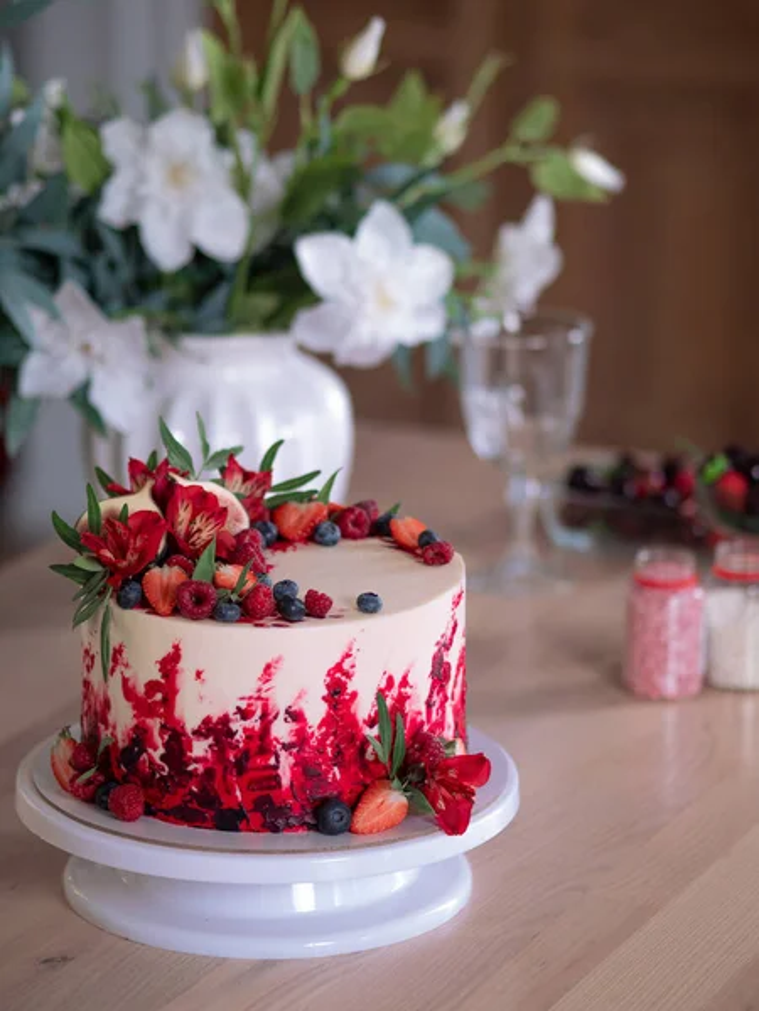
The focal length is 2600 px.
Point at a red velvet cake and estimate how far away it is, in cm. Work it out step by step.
Position in the image: (265, 657)
Opposite edges: (56, 526), (488, 765)
Size in the image = sqrt((488 - 56)**2 + (765 - 526)**2) = 494 px
True size ~ 25.5 cm
Distance from the camera = focal length * true size / size in the image = 2600 * 25.5 / 494 = 134.2 cm
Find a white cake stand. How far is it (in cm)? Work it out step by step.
Position in the image: (262, 873)
Opposite edges: (66, 870), (471, 877)
Size in the image = sqrt((471 - 66)**2 + (877 - 870)**2) = 405 px
True size ~ 21.1 cm
Distance from the camera = focal length * true size / size in the image = 2600 * 21.1 / 405 = 135.5 cm
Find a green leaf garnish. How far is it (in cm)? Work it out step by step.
Position in the image: (105, 639)
Opposite edges: (105, 681), (108, 590)
Size in the image = sqrt((108 - 105)**2 + (681 - 590)**2) = 91 px
True size ~ 4.7 cm
Distance from the camera = focal length * true size / size in the image = 2600 * 4.7 / 91 = 134.3 cm
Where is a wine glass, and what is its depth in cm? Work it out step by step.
Position in the image: (525, 425)
Opposite edges: (518, 590), (532, 314)
Size in the image = sqrt((532 - 518)**2 + (590 - 314)**2) = 276 px
True size ~ 20.4 cm
Distance from the camera = focal length * true size / size in the image = 2600 * 20.4 / 276 = 192.2 cm
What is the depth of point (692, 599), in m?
1.71
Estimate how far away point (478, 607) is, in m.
1.87
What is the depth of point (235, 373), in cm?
185.9
